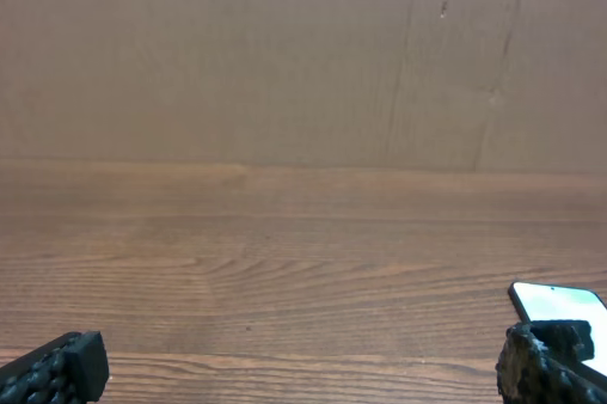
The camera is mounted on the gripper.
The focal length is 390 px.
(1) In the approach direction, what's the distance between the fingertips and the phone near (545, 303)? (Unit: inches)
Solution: 8.1
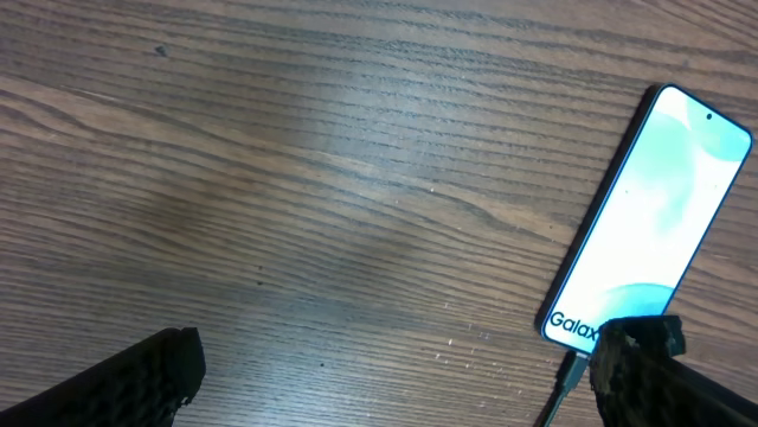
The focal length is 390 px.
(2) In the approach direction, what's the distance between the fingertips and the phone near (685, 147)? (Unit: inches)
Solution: 5.5
